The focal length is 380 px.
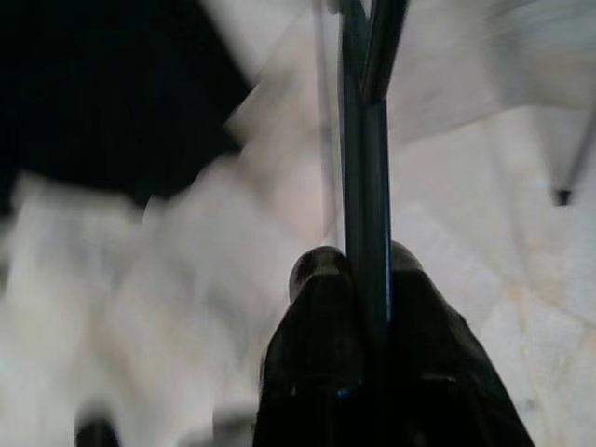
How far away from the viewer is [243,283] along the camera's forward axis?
70.3 centimetres

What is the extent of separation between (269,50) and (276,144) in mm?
220

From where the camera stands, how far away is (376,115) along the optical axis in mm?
74

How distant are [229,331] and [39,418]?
0.382 metres

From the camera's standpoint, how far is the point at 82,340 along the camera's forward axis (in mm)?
703

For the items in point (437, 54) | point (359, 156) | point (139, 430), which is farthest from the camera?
point (437, 54)

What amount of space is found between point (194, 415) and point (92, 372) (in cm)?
20.8

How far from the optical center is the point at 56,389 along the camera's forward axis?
68.9cm

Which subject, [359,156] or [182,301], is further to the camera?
[182,301]

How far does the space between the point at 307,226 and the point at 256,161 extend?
0.173 m

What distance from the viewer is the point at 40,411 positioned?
684mm

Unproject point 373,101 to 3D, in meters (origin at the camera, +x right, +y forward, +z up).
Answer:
(0.015, 0.073, 0.023)

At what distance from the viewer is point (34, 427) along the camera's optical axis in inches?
26.74

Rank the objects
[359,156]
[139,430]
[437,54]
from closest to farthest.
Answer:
[359,156] → [139,430] → [437,54]

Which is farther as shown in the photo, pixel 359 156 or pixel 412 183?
pixel 412 183

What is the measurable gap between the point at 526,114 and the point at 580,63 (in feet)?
0.580

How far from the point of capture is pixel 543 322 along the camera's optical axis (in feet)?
2.186

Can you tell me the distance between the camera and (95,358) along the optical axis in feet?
2.282

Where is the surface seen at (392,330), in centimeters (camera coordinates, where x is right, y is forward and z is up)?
(1.6, 6.5, -1.9)

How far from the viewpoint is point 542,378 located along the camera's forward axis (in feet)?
2.140

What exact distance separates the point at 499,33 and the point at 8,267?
1.157 m

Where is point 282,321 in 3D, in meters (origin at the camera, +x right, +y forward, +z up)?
(-0.003, 0.068, -0.019)
